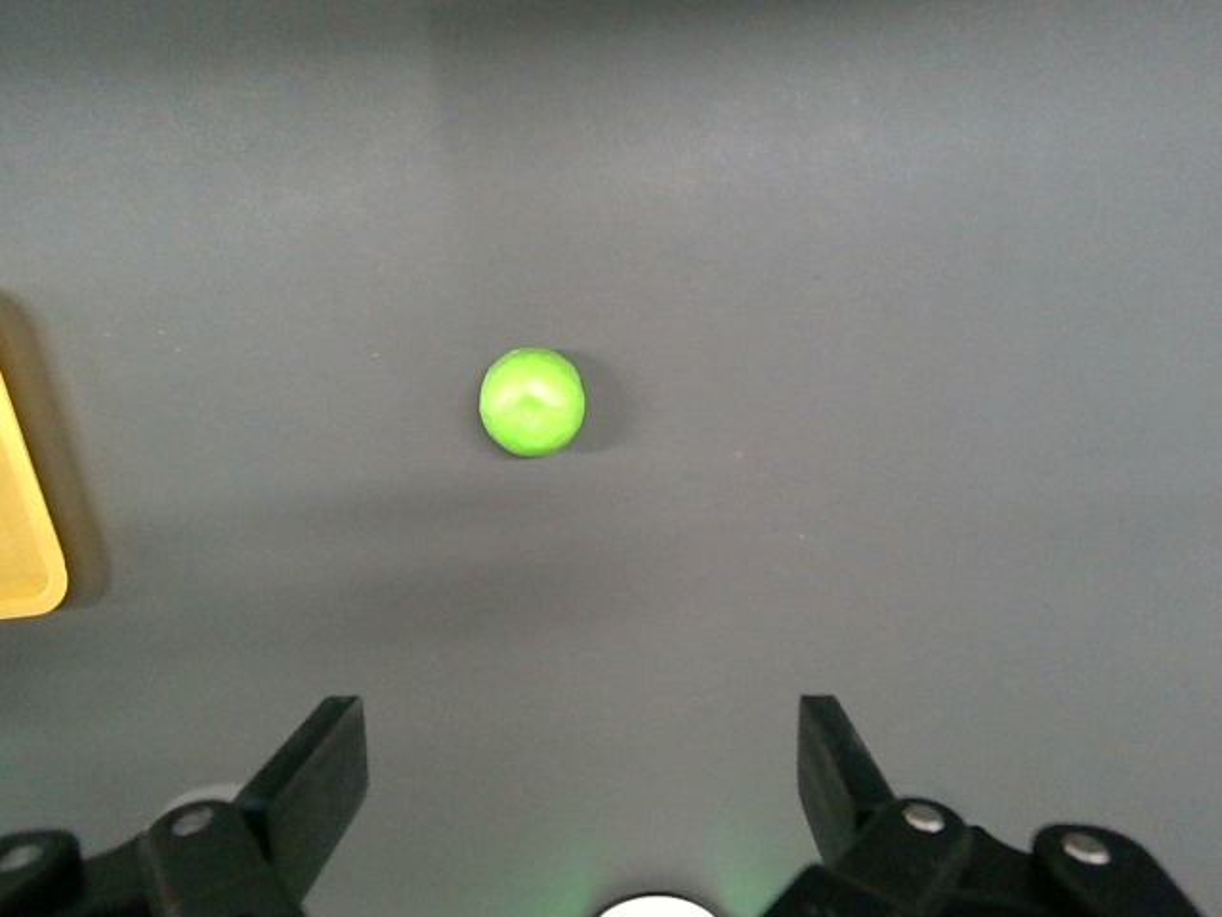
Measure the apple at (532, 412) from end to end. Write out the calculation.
True span: about 7.6 cm
Opposite edges: (532, 348), (532, 457)
Span in the image = 457 - 348 = 109 px
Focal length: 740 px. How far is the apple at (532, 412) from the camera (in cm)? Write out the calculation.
Depth = focal length * true span / span in the image = 740 * 7.6 / 109 = 51.6 cm
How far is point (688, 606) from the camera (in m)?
0.62
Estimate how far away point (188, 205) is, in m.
0.54
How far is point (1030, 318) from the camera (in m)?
0.56
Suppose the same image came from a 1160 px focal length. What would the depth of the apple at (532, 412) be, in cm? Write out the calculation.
Depth = focal length * true span / span in the image = 1160 * 7.6 / 109 = 80.9 cm
